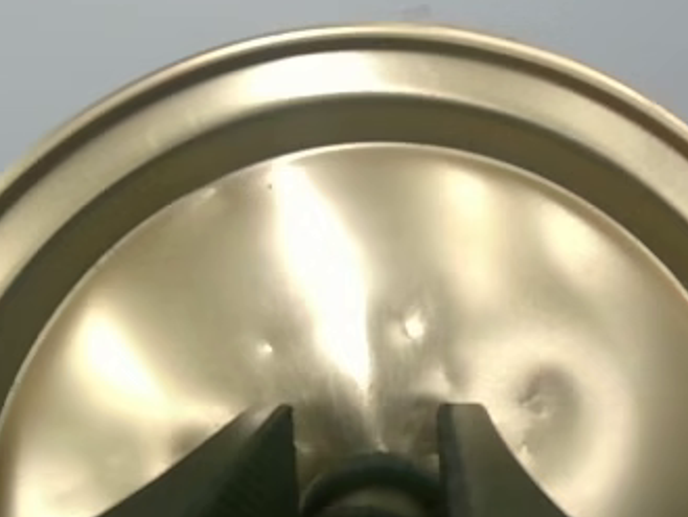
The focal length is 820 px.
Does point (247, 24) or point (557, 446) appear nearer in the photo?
point (557, 446)

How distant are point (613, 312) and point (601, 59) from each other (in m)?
0.26

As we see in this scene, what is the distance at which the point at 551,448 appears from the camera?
0.447 feet

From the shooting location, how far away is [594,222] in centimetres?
13.5

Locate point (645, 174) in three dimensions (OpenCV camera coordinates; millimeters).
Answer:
(48, -13, 125)

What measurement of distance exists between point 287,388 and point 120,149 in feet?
0.16

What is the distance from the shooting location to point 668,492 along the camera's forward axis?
0.13m

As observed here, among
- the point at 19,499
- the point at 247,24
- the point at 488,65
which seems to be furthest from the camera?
the point at 247,24

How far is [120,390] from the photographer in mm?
150

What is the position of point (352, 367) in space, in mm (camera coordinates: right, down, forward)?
(2, 18, 140)

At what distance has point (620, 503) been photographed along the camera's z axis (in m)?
0.13

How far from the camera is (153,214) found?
15.1cm

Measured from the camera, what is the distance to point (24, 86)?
0.34 meters

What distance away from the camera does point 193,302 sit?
0.15m

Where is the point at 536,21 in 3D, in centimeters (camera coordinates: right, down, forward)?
(8.6, -10.6, 35.4)

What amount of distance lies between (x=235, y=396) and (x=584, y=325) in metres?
0.06

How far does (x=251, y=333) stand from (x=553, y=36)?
10.41 inches

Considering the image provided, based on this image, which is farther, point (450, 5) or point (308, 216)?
point (450, 5)

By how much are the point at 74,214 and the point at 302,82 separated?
46 millimetres

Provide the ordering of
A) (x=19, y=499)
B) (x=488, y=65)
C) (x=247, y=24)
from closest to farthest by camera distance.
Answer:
(x=488, y=65) → (x=19, y=499) → (x=247, y=24)

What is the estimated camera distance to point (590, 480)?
135 mm
